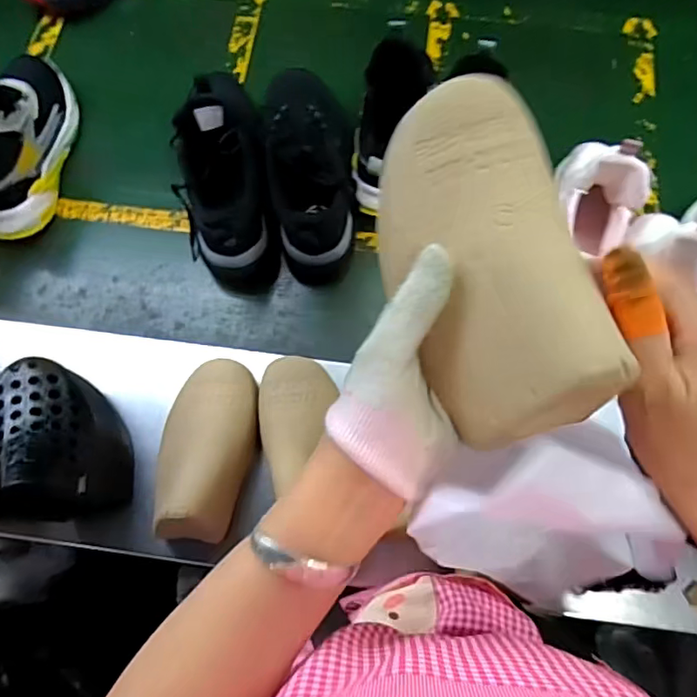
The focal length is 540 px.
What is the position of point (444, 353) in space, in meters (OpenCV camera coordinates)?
(0.049, 0.002, 0.272)

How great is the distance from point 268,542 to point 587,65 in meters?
0.859

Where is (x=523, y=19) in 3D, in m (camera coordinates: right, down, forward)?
(0.267, -0.502, 0.823)

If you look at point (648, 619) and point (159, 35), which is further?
point (159, 35)

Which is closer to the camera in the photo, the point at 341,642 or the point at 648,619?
the point at 341,642

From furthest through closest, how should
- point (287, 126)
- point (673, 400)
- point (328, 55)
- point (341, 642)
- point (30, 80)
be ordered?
point (328, 55)
point (30, 80)
point (287, 126)
point (341, 642)
point (673, 400)

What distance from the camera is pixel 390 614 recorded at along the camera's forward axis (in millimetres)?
388

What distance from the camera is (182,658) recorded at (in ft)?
0.893

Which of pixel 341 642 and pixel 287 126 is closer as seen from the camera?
pixel 341 642

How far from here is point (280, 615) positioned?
0.265 metres

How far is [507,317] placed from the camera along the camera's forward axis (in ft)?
0.804

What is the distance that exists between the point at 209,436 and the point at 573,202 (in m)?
0.466

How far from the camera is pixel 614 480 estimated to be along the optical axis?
236mm

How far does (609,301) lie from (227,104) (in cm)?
51.6

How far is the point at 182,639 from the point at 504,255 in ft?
0.821

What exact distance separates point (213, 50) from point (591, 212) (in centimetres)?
59.3

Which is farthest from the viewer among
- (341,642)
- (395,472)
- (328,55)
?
(328,55)

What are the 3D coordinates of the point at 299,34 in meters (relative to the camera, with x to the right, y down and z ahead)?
(-0.075, -0.477, 0.820)

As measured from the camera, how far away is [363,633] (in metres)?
0.309

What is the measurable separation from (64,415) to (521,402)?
44.1cm

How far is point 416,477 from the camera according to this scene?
0.879ft

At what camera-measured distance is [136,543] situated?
57.5cm

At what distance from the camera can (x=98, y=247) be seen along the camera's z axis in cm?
70.5
